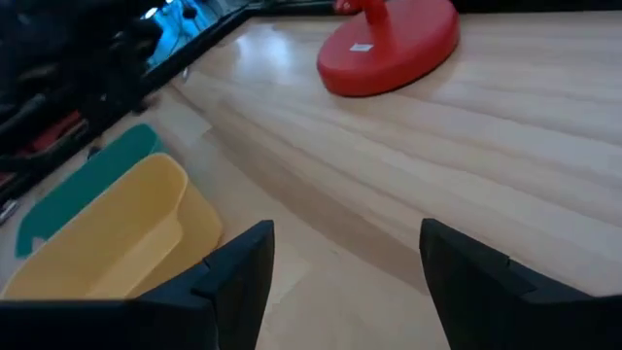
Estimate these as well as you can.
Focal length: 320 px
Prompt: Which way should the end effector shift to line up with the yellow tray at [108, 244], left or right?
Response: left

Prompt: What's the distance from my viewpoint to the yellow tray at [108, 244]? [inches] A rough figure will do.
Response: 11

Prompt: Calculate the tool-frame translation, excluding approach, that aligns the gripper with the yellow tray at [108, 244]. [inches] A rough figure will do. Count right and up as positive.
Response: (-8, -4)

